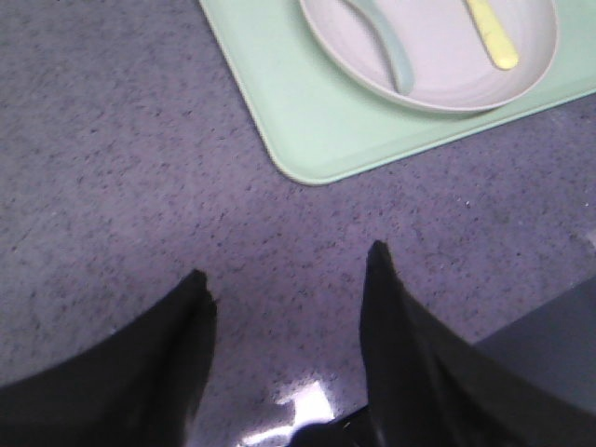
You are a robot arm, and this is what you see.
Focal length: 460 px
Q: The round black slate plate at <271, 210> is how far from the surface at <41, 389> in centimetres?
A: I can't tell, because I don't see any round black slate plate.
Q: Quick check: how far is the surface at <146, 30> from the surface at <148, 74> in centimetres?
A: 4.0 cm
Q: Point to the plate, then give the depth in centimetres.
A: <438, 56>, 39.0 cm
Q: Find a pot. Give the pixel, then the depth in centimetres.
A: There isn't a pot in this view.
